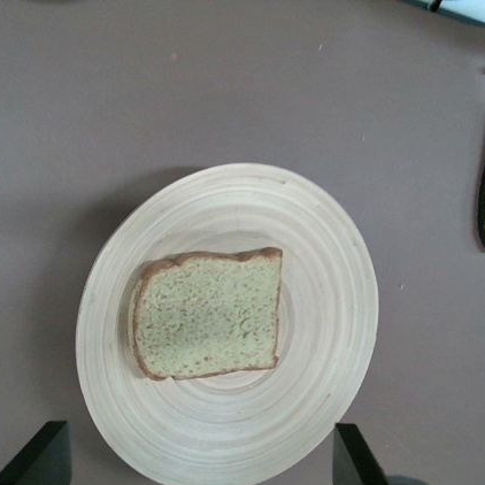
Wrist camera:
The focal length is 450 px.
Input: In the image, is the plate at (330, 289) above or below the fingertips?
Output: above
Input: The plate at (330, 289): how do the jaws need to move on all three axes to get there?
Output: 11.2 centimetres to the right, then 2.8 centimetres up, then 29.3 centimetres forward
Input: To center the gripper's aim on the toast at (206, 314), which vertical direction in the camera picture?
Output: up
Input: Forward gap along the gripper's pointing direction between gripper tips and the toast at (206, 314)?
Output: 22.6 centimetres
